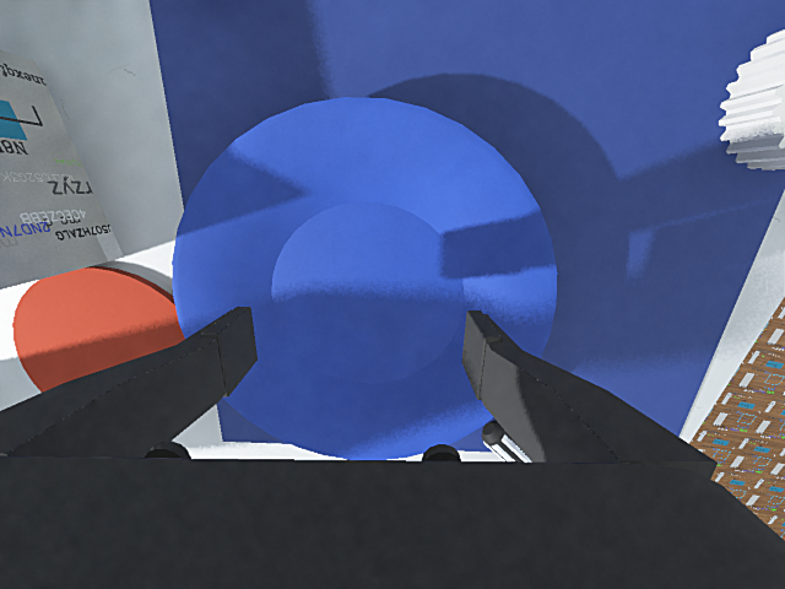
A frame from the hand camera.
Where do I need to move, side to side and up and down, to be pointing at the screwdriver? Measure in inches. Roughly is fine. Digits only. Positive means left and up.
[-3, -3]
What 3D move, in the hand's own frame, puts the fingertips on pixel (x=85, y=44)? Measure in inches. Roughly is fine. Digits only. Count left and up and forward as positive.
[4, 4, 2]
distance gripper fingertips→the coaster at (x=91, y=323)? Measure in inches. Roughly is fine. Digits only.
6
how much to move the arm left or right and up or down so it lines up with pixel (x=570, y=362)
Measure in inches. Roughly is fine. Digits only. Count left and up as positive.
[-4, -1]
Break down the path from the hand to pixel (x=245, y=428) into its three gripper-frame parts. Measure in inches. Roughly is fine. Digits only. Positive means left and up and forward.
[3, -3, 2]
